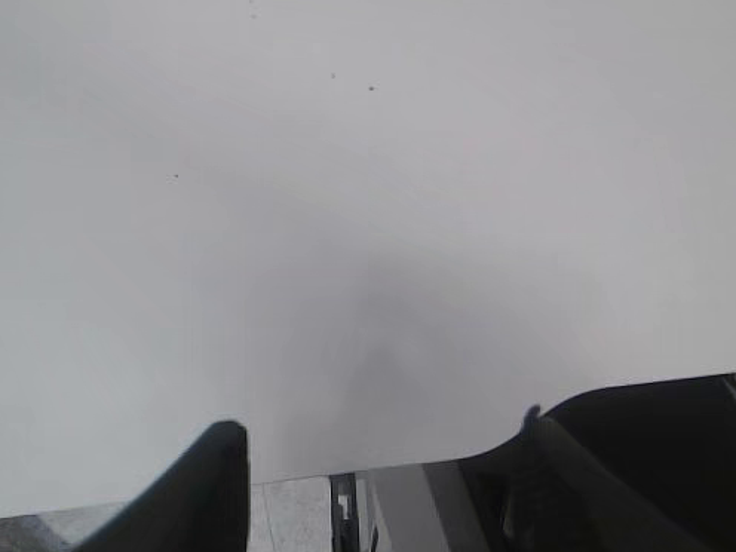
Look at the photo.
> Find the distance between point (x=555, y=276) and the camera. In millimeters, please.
~301 millimetres
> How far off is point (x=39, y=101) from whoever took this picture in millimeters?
~271 millimetres
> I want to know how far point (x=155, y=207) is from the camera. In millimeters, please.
~282 millimetres
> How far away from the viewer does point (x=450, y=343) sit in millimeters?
~303 millimetres
